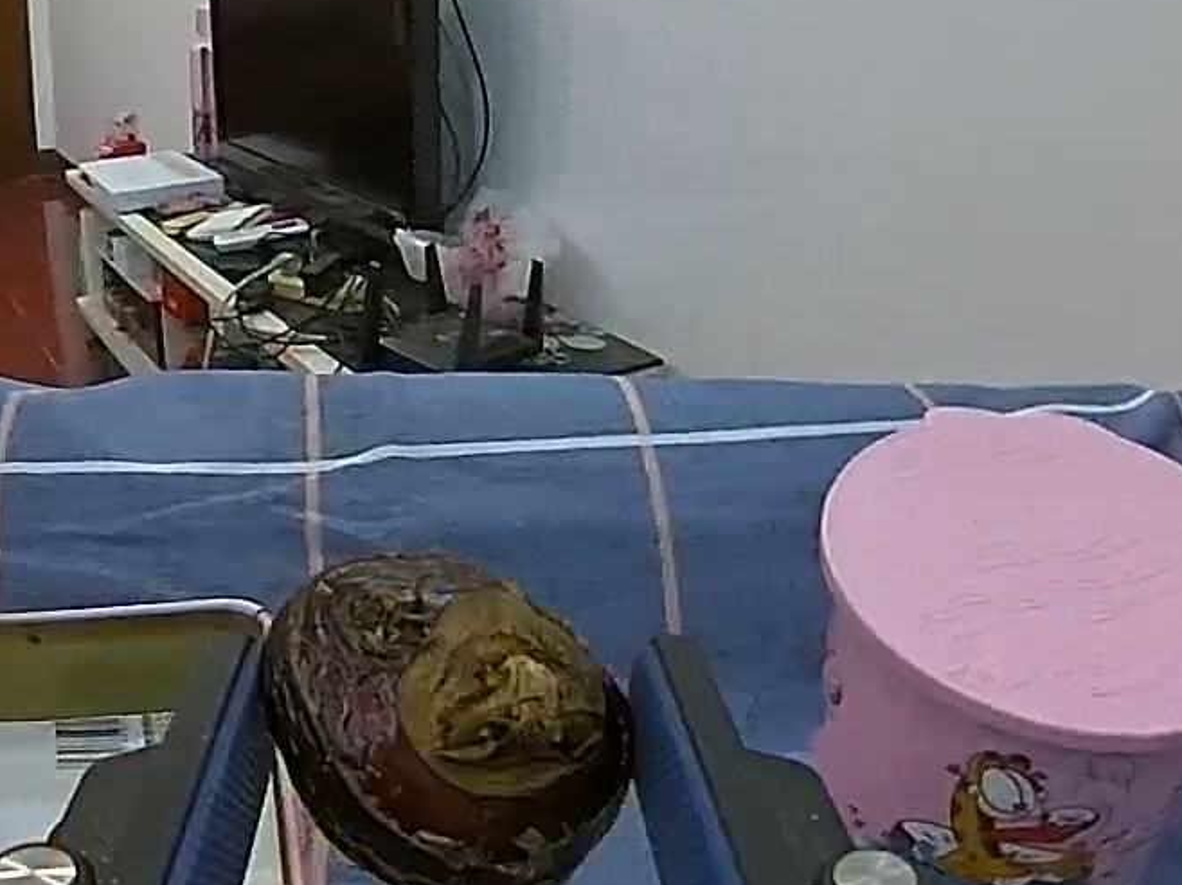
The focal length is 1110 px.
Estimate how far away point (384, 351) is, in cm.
134.1
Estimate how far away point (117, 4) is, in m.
3.15
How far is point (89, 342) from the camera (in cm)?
264.2
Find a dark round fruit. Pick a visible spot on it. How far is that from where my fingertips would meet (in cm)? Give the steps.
Where the fingertips would meet: pixel (453, 683), depth ~ 12.9 cm
Dark round fruit: pixel (454, 733), depth ~ 10.2 cm
Forward = object depth - fingertip depth = 10.2 - 12.9 = -2.7 cm
Right of the fingertips ~ 0.0 cm
Down from the fingertips ~ -0.3 cm
Straight-line distance = sqrt(forward**2 + right**2 + down**2) = sqrt((-2.7)**2 + 0.0**2 + (-0.3)**2) = 2.7 cm
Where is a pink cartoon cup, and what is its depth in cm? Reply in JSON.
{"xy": [1055, 619], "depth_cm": 17.4}
